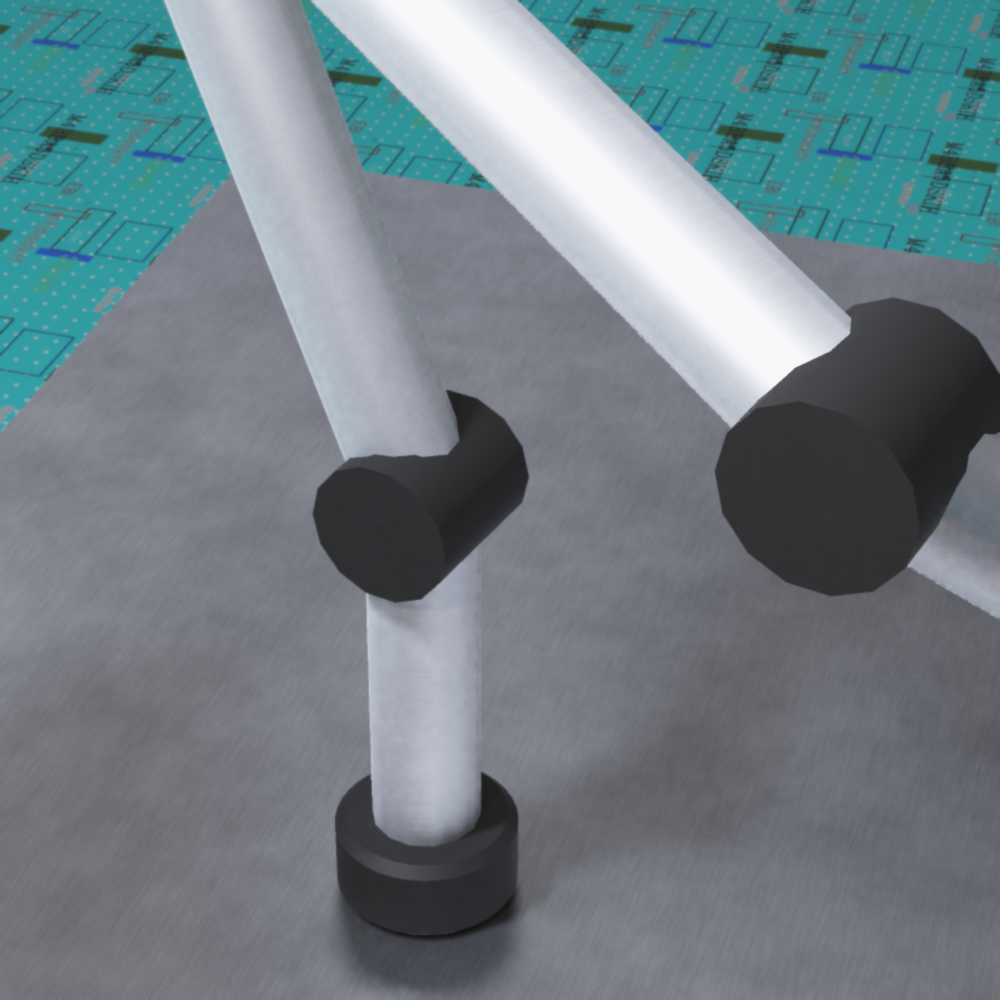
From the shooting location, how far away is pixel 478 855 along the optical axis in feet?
3.22

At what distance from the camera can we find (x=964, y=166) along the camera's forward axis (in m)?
3.26

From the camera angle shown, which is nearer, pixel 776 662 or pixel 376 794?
pixel 376 794

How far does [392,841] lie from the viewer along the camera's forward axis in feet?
3.23

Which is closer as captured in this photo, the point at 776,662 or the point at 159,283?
the point at 776,662

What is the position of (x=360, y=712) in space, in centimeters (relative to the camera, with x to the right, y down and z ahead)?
(-5.9, 9.0, 110.7)

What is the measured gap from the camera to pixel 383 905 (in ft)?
3.23

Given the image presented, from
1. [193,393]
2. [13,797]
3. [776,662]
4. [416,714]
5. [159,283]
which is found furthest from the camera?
[159,283]

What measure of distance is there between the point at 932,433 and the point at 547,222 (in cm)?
12.7

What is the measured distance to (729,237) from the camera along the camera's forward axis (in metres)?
0.67

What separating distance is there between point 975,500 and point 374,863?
39.7 cm

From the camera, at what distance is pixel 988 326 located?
54.39 inches

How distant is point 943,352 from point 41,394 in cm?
75.6

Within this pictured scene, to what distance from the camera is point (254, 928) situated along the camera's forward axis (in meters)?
1.00

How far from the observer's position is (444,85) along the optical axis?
0.71m

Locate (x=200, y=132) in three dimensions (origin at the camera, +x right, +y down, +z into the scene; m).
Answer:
(-0.381, -0.467, 3.332)

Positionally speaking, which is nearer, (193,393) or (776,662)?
(776,662)

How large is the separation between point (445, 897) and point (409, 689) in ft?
0.29

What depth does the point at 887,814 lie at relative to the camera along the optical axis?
1.05 meters

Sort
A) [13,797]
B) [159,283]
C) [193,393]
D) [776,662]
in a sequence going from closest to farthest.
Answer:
1. [13,797]
2. [776,662]
3. [193,393]
4. [159,283]

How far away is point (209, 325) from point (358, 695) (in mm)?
329

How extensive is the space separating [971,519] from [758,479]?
2.15 inches

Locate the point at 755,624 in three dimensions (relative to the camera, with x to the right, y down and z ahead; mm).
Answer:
(113, 55, 1160)
